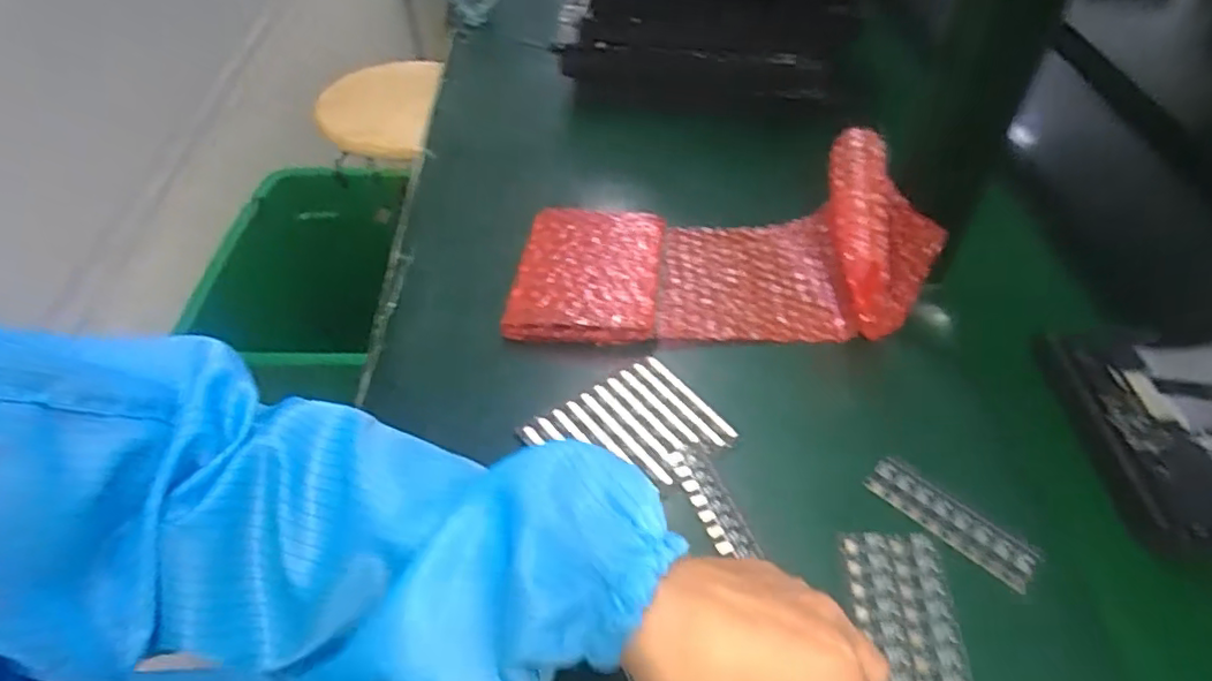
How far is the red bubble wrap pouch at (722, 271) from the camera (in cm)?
44.7
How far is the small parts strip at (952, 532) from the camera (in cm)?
37.0
